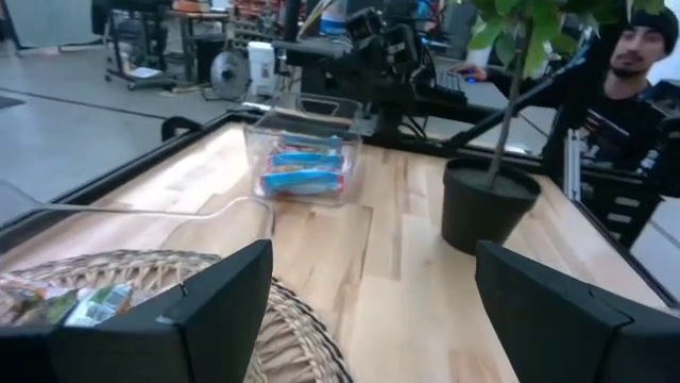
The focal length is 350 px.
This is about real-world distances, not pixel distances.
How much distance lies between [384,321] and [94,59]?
5382 millimetres

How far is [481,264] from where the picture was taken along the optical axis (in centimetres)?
10.2

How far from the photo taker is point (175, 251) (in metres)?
0.341

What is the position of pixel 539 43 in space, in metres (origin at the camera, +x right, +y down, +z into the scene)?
(0.185, -0.143, 0.322)

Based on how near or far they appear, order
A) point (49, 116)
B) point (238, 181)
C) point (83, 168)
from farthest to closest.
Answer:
point (49, 116) → point (83, 168) → point (238, 181)

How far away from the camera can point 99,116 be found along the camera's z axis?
2.744 m

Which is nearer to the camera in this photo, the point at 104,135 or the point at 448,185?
the point at 448,185

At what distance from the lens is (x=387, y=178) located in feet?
1.702

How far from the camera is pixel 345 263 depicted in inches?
13.91

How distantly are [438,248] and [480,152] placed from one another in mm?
324

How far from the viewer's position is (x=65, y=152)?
2195 millimetres

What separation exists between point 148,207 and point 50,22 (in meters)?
4.891

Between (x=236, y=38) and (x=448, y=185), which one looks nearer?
(x=448, y=185)

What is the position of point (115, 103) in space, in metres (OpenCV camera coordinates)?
(-2.005, -0.801, 3.004)

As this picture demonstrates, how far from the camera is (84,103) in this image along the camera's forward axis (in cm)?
296.2

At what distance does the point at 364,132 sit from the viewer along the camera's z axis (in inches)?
25.61

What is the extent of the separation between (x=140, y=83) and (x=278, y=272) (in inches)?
153.97
